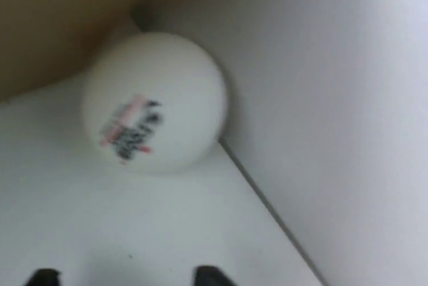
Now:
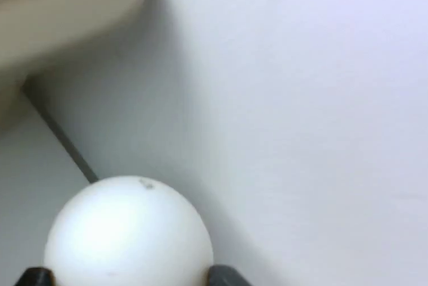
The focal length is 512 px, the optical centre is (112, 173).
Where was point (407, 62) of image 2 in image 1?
out of view
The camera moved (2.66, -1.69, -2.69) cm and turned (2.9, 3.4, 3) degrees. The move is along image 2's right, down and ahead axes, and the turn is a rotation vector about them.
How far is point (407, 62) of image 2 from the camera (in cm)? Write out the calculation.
Match in image 1: out of view, so can't triangulate
Estimated depth ≈ 10.9 cm
